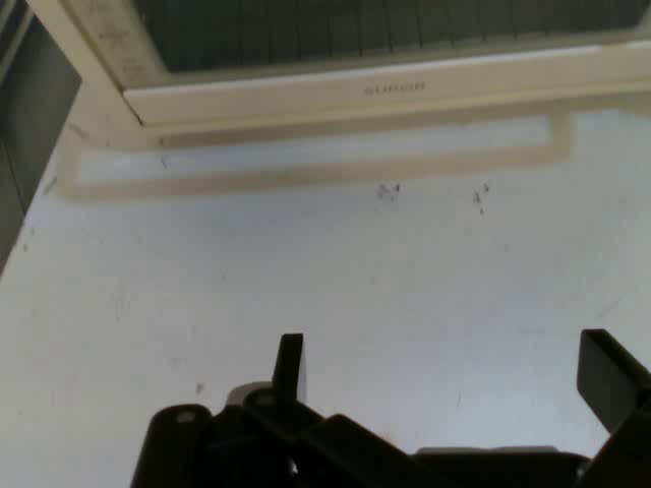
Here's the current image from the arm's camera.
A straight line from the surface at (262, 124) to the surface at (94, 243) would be 0.155m long.
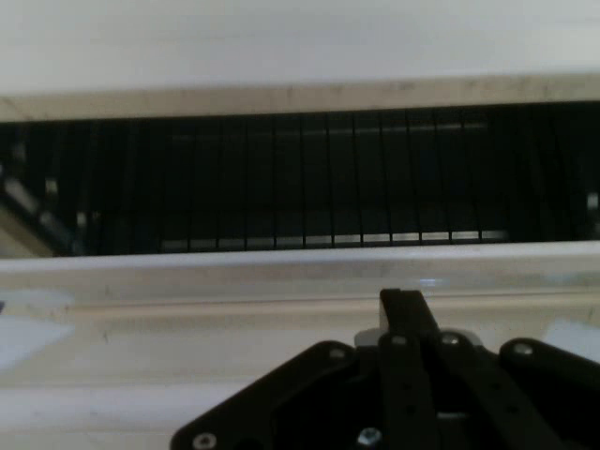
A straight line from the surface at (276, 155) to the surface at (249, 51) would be 0.306m long.
